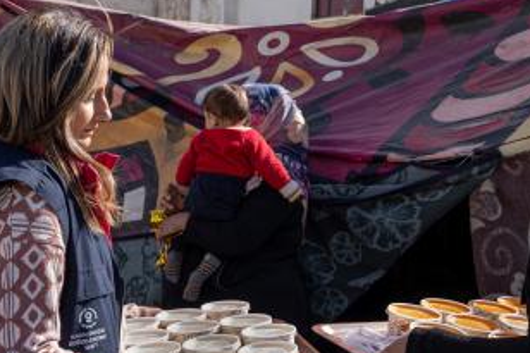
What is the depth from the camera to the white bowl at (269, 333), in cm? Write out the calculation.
Opposite edges: (240, 334), (297, 332)
True size across the line of sight: about 15.6 cm
Apparent size = sqrt((297 - 240)^2 + (334 - 332)^2) = 57 px
Focal length: about 790 px
Distance from the camera = focal length * true size / apparent size = 790 * 15.6 / 57 = 216.2 cm
